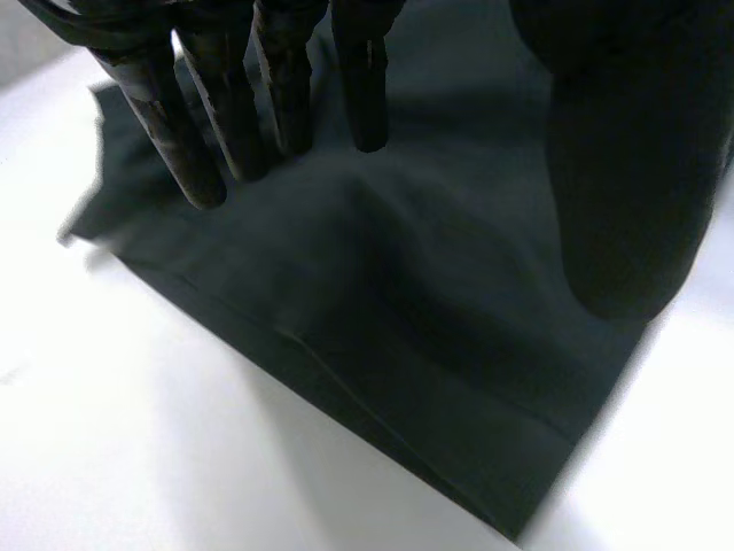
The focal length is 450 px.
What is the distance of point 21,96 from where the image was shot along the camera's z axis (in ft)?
2.010

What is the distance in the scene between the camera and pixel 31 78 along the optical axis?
2.059 ft

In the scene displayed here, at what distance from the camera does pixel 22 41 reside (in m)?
0.605
